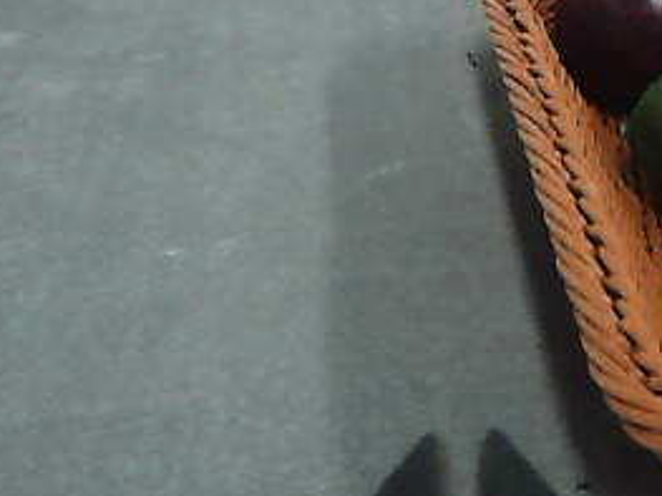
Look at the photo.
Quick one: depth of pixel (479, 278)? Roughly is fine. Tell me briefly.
In camera coordinates, pixel (479, 278) has a depth of 35 centimeters.

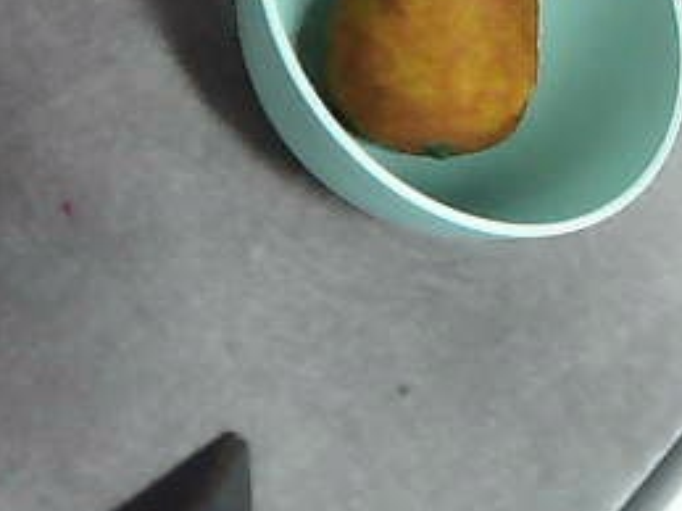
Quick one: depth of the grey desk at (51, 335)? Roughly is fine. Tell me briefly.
In camera coordinates, the grey desk at (51, 335) has a depth of 28 centimeters.

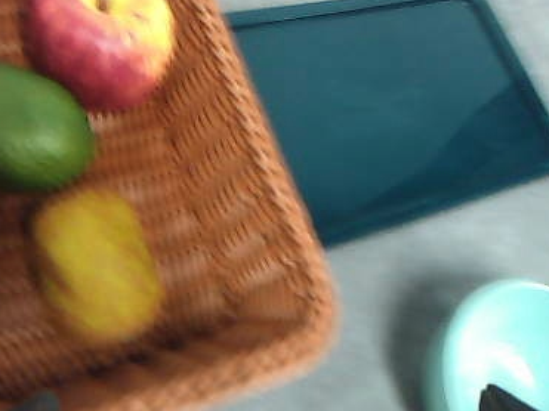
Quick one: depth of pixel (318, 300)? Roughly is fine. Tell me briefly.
In camera coordinates, pixel (318, 300) has a depth of 31 centimeters.

